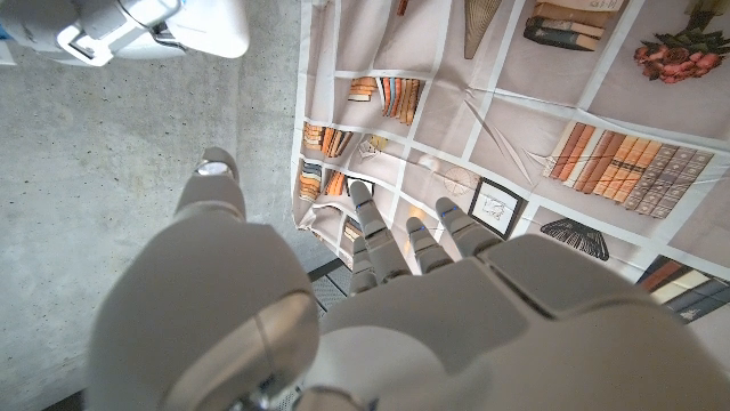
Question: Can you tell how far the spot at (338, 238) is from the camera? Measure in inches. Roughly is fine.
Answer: Roughly 39 inches from the viewpoint.

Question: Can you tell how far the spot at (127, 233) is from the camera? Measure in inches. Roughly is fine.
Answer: Roughly 34 inches from the viewpoint.

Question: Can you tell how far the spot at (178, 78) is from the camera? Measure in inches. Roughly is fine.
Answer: Roughly 30 inches from the viewpoint.

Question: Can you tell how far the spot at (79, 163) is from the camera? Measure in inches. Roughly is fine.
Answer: Roughly 28 inches from the viewpoint.

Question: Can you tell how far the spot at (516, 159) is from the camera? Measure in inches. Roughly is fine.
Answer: Roughly 21 inches from the viewpoint.

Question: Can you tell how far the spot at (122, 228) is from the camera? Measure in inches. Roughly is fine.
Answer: Roughly 34 inches from the viewpoint.

